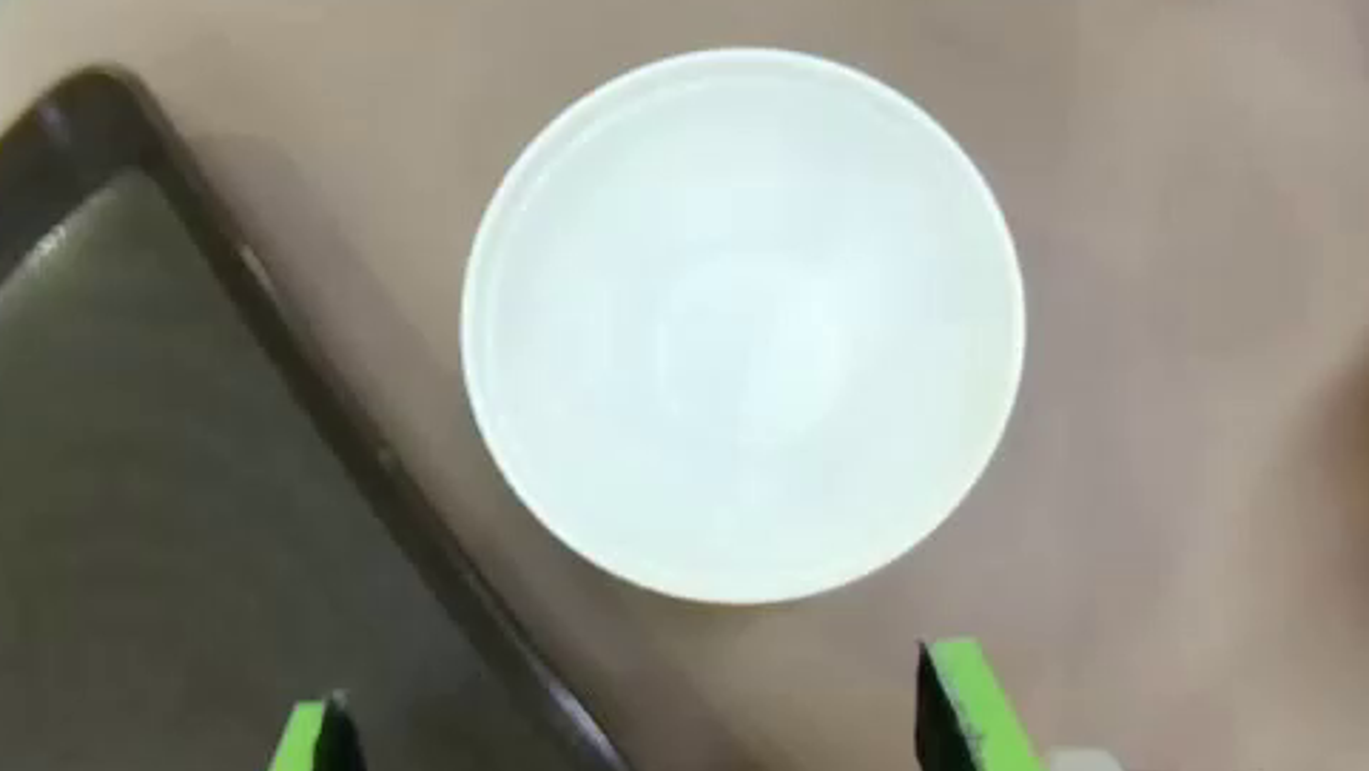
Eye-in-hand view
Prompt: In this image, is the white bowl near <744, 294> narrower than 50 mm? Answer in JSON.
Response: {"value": false}

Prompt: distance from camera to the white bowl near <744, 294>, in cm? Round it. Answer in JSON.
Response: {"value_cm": 23}

